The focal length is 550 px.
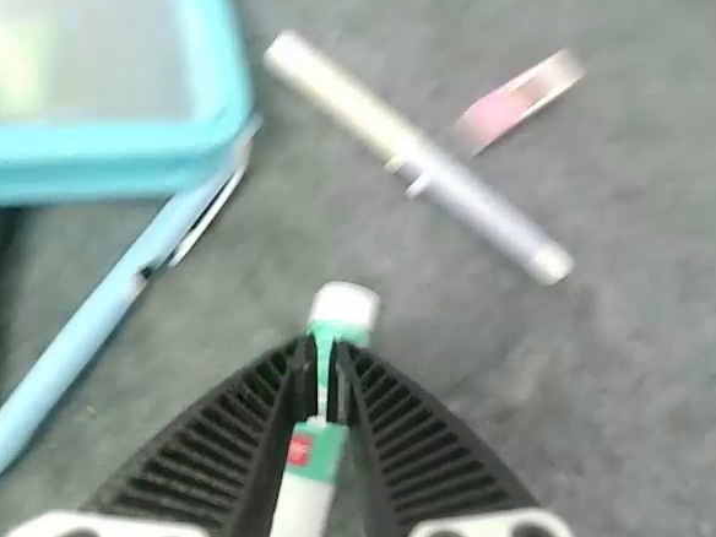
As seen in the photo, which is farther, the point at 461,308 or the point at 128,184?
the point at 461,308

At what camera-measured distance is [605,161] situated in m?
0.250

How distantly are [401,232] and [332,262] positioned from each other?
0.100ft

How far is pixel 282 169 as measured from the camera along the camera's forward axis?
0.660 ft

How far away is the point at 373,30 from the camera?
0.760ft

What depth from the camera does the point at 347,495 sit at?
0.177 m

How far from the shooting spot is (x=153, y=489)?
0.272 ft

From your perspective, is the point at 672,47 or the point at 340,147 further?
the point at 672,47

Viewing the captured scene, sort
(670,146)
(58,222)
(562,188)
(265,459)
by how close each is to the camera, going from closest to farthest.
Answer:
(265,459) < (58,222) < (562,188) < (670,146)

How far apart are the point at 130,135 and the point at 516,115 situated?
0.478 feet

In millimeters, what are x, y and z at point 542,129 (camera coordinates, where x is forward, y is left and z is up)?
(244, -82, 62)

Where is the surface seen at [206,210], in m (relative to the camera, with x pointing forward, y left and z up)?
(0.188, 0.051, 0.020)

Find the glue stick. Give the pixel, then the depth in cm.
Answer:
[342,304], 17.6 cm

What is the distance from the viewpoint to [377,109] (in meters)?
0.214

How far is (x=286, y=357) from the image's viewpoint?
0.392 feet

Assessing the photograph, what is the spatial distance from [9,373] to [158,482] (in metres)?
0.103

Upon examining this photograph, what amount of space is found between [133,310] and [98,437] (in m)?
0.038

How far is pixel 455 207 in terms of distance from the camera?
0.707 feet

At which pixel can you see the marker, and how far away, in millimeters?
(415, 158), 210 millimeters
